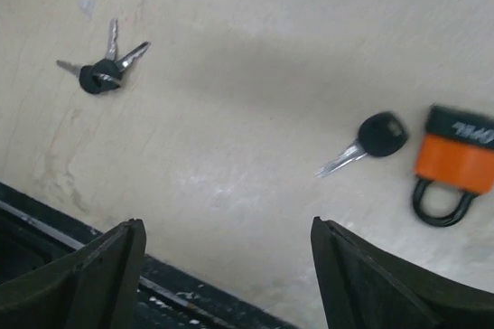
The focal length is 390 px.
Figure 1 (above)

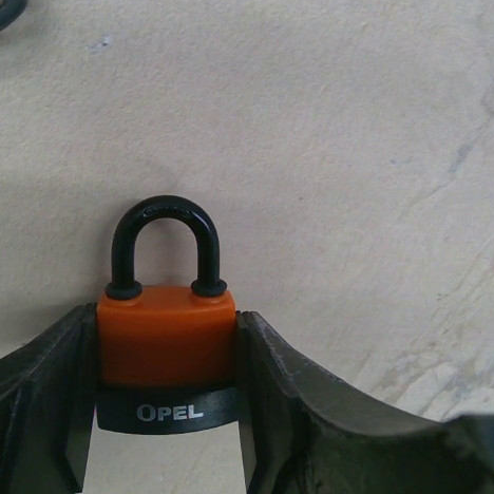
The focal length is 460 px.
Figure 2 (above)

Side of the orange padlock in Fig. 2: left.
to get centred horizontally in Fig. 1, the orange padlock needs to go left.
